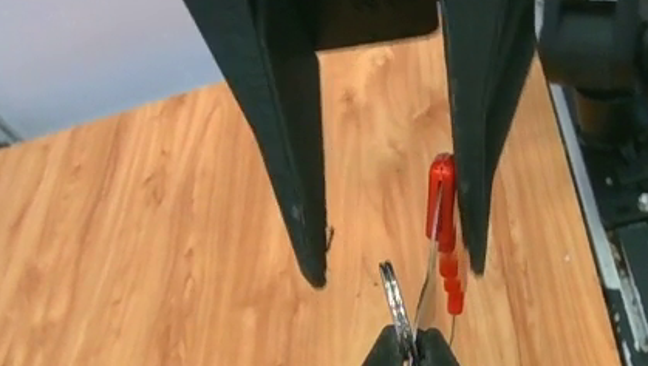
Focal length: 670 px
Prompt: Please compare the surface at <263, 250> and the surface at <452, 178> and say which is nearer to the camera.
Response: The surface at <452, 178>

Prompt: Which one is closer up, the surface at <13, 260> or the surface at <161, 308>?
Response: The surface at <161, 308>

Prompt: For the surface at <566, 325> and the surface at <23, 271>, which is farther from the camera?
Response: The surface at <23, 271>

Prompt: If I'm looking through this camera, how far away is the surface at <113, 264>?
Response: Approximately 70.9cm

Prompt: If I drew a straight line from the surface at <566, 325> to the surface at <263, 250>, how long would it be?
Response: Approximately 29.1cm

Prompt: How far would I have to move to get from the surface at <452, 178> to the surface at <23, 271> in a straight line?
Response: Approximately 70.3cm

